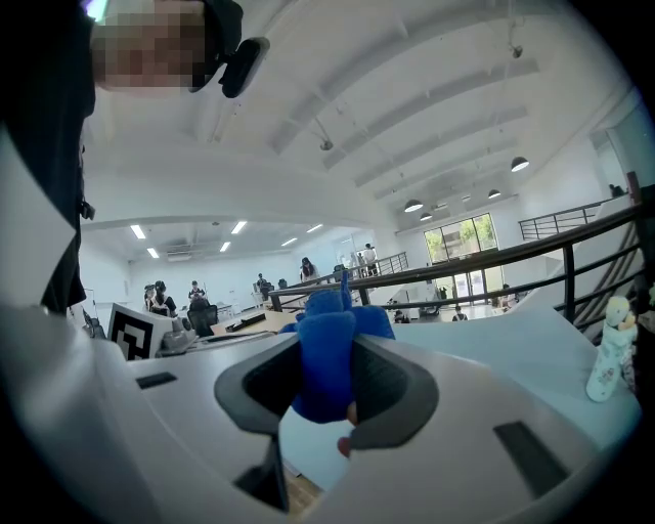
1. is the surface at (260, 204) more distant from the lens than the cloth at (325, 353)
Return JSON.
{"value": true}
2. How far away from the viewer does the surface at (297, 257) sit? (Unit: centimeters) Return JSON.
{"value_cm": 625.6}
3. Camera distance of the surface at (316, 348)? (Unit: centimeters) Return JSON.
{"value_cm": 8.3}
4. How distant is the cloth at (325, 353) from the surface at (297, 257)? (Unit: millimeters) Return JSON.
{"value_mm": 6299}
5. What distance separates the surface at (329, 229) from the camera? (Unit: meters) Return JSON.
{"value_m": 6.073}
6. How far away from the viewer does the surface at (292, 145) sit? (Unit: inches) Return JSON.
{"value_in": 106.7}
